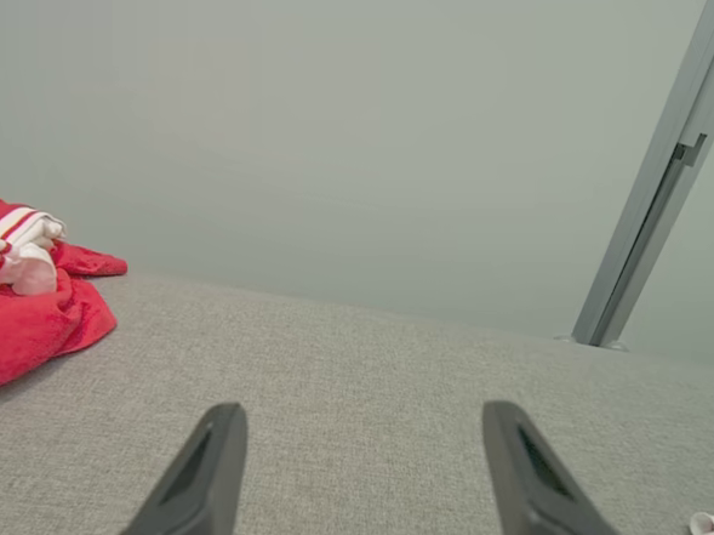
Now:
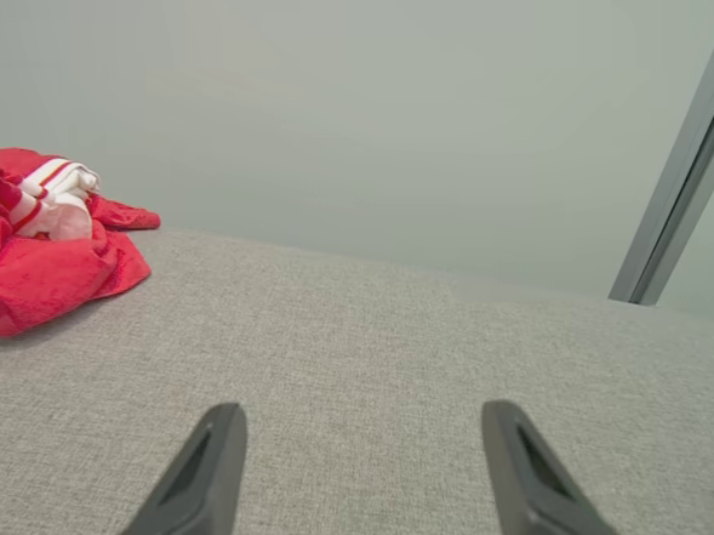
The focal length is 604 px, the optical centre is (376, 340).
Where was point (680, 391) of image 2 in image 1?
[641, 441]
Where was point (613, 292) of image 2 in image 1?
[574, 339]
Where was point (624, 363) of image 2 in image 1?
[587, 412]
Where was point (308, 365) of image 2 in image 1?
[275, 423]
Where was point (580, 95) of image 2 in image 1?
[542, 140]
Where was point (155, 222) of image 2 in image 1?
[122, 269]
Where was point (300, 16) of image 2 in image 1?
[268, 61]
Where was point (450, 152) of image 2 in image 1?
[417, 193]
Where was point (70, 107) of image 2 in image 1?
[37, 145]
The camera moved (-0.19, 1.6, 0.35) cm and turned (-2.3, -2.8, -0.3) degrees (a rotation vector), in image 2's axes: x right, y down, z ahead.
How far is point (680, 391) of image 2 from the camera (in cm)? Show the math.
Match in image 1: (641, 441)
Lens distortion: small
With the camera's turn undone = (641, 441) rotated by (2.3, 2.8, 0.3) degrees = (675, 420)
Disparity in y = 420 - 391 = 29 px
Pixels from centre = 420 - 340 = 80 px
Depth = (focal length · move down - pixels from centre · move ahead) / disparity = (604 · 1.6 - 80 · 0.35) / 29 = (966.4 - 28) / 29 = 938.4 / 29 = 32.4 cm
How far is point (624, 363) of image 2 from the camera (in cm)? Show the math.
Match in image 1: (587, 412)
Lens distortion: small
With the camera's turn undone = (587, 412) rotated by (2.3, 2.8, 0.3) degrees = (619, 390)
Disparity in y = 390 - 363 = 27 px
Pixels from centre = 390 - 340 = 50 px
Depth = (focal length · move down - pixels from centre · move ahead) / disparity = (604 · 1.6 - 50 · 0.35) / 27 = (966.4 - 17.5) / 27 = 948.9 / 27 = 35.1 cm
